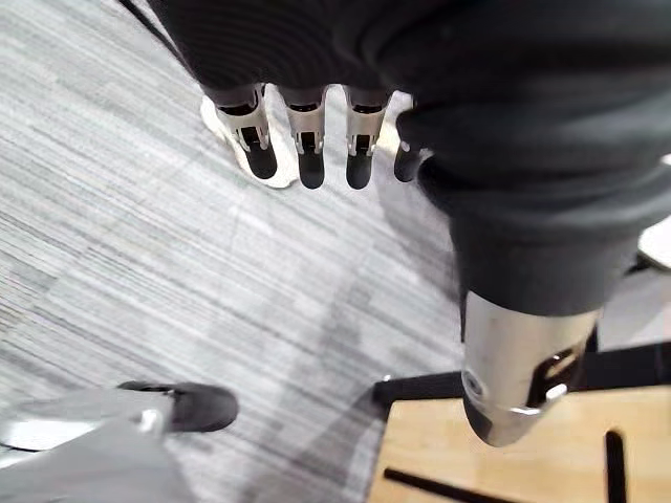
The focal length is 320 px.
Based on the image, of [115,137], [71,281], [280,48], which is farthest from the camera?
[115,137]

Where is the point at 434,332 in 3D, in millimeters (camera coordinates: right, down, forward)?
(225, 178, 787)

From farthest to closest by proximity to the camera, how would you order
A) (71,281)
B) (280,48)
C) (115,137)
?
1. (115,137)
2. (71,281)
3. (280,48)

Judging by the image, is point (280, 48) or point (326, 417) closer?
point (280, 48)

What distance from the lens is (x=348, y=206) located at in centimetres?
82.4

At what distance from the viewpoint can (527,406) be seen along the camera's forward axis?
87mm

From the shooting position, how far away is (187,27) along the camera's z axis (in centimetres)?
7.2

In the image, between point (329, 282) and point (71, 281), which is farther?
point (329, 282)

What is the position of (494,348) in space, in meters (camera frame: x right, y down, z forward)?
(0.038, 0.022, 0.080)

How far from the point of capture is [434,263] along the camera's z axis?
2.899 ft

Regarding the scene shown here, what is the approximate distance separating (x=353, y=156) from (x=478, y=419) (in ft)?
0.446

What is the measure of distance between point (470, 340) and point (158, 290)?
0.596m

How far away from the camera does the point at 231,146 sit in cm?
73.4

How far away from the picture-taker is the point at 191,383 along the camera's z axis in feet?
1.716

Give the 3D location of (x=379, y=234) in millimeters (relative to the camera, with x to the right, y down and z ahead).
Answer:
(92, -71, 834)

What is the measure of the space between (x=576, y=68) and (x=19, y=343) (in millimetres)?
663

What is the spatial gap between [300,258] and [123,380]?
14.82 inches

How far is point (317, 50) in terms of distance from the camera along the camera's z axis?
0.072m

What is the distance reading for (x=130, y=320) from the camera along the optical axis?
52.4 cm

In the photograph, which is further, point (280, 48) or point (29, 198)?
point (29, 198)

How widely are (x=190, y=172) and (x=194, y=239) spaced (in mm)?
155

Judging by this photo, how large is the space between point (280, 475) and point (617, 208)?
62.3 centimetres

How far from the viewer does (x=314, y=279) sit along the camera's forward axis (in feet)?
2.293
